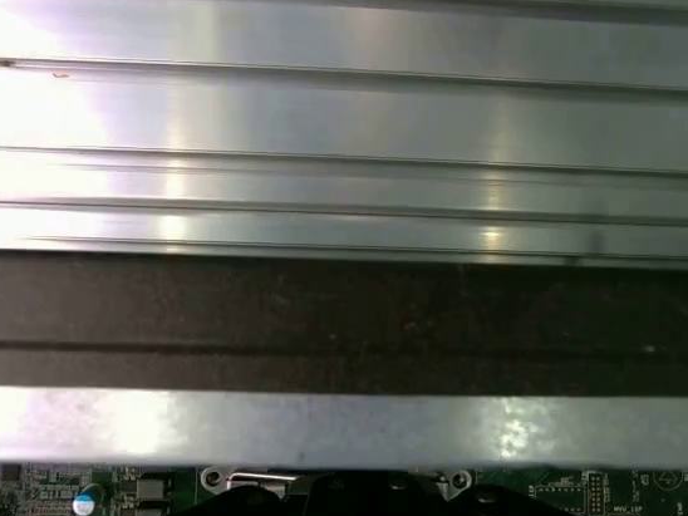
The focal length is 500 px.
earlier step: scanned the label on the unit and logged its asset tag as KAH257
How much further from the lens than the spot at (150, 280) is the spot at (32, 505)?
136 millimetres

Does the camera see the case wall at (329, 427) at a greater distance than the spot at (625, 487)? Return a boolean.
false

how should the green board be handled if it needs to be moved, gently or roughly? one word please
gently

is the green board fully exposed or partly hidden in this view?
partly hidden

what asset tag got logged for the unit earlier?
the asset tag logged was KAH257.

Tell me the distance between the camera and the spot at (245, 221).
234 millimetres

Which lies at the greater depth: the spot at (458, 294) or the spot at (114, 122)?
the spot at (114, 122)

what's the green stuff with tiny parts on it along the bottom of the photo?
it's a printed circuit board.

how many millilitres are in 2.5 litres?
there are 2500 millilitres in 2.5 litres.

